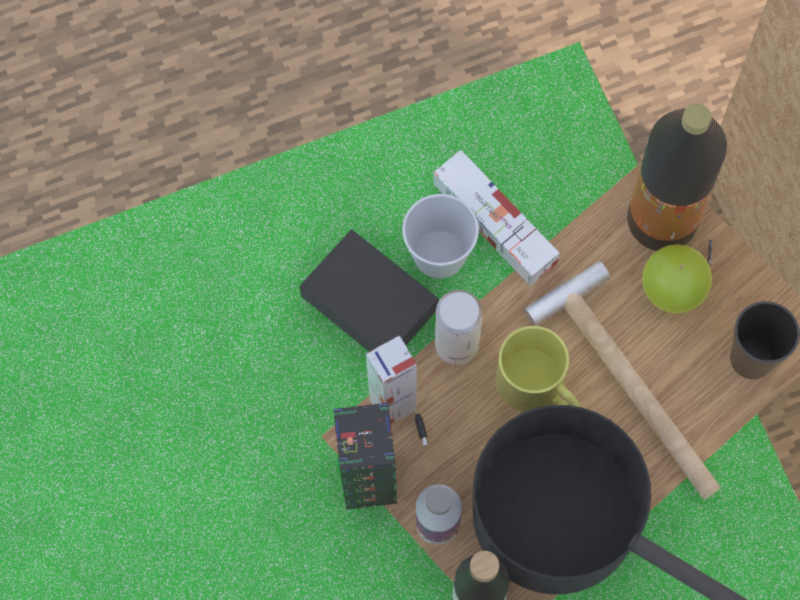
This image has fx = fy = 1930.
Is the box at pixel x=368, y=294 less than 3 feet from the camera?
Nope.
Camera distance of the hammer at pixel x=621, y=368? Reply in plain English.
The camera is 7.5 feet from the hammer at pixel x=621, y=368.
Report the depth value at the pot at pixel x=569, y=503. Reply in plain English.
Somewhere near 7.4 feet.
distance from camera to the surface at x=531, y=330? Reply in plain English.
Approximately 7.4 feet.
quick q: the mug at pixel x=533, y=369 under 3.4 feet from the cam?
Nope.
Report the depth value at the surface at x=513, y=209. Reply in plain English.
Estimated at 7.7 feet.
